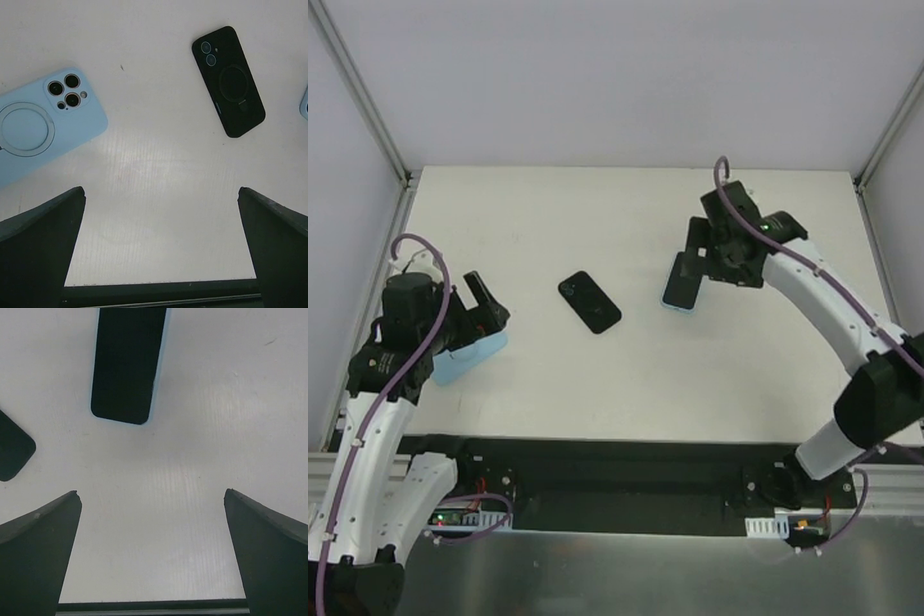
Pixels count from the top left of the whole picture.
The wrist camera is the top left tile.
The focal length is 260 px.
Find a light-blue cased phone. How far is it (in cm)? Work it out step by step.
Pixel: (30, 129)
Endpoints: (1, 95), (38, 167)
Size in the image = sqrt((38 - 1)**2 + (167 - 95)**2) = 81 px
Actual size ~ 8.0 cm
Depth = focal length * actual size / size in the image = 260 * 8.0 / 81 = 25.7 cm
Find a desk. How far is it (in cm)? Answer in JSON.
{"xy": [149, 171], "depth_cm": 33.3}
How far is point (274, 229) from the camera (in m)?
0.101
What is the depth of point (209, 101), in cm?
36.2
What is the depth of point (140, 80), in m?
0.320
